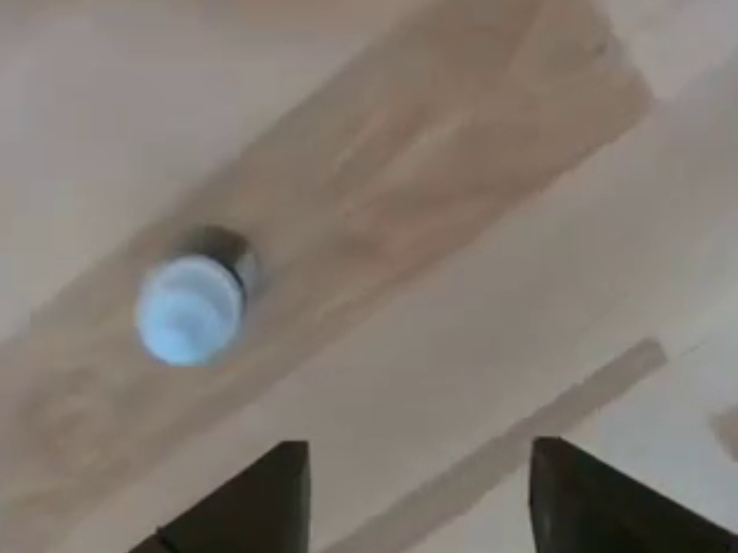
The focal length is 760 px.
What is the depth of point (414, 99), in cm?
16.2
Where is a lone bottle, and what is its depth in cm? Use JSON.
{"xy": [190, 309], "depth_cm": 13.7}
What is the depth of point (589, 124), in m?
0.165
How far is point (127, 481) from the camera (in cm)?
19.4
